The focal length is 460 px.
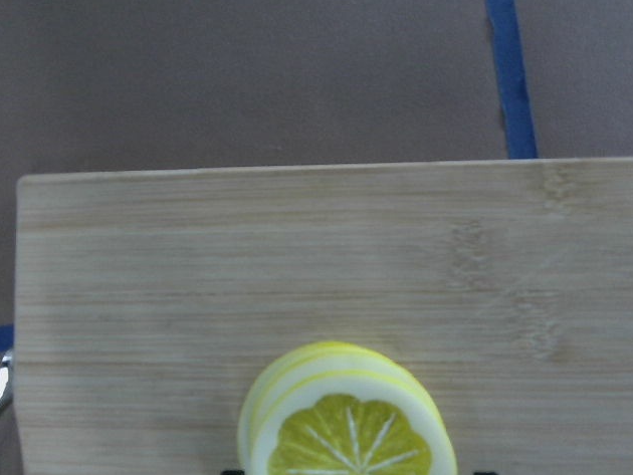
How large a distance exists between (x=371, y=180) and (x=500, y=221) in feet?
0.142

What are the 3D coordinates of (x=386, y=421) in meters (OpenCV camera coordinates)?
(0.018, 0.048, 0.121)

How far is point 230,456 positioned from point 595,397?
11.9 centimetres

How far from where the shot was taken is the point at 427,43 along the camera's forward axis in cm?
17.2

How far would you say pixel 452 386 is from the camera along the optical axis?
14.9cm

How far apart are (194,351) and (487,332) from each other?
9.6cm

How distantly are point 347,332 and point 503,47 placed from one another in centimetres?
11.8

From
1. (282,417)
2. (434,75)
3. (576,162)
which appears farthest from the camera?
(434,75)

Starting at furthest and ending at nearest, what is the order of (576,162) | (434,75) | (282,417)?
(434,75) > (576,162) > (282,417)

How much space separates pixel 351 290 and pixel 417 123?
0.224 ft

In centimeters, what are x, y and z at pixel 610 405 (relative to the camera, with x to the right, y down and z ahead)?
(9.3, 5.3, 14.6)

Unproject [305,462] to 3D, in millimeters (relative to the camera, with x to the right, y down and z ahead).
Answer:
(-3, 59, 123)

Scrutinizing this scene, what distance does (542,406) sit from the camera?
0.147m

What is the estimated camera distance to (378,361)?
0.131m

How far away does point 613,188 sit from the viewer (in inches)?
5.74

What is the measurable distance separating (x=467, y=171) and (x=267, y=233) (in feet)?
0.222

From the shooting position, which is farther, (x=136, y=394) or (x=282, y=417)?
(x=136, y=394)

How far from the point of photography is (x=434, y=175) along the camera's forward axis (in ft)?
0.491

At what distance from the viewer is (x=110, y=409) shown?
157 millimetres

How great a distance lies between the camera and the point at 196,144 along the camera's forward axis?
17.8 cm

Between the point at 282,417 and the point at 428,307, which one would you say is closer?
the point at 282,417

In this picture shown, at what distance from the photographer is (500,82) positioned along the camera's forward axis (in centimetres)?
17.0

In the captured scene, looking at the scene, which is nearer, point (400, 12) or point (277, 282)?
point (277, 282)
